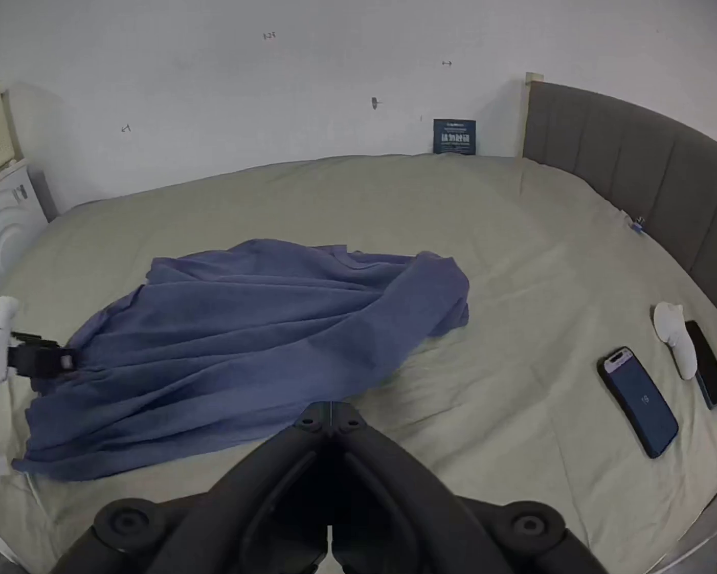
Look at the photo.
### Say which is more distant from the camera: the spot at pixel (130, 482) or the spot at pixel (467, 41).
the spot at pixel (467, 41)

### The spot at pixel (293, 233) and the spot at pixel (350, 94): how much farther off is the second one?
341 millimetres

### What is the distance between the camera and the spot at pixel (244, 401)?
229 millimetres

